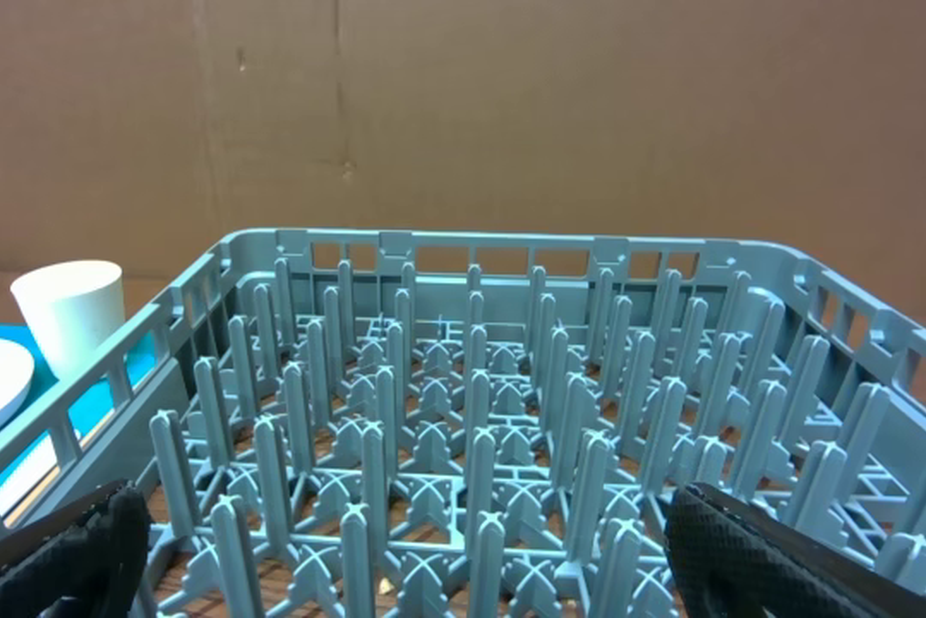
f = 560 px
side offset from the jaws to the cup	25.7 cm left
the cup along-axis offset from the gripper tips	30.6 cm
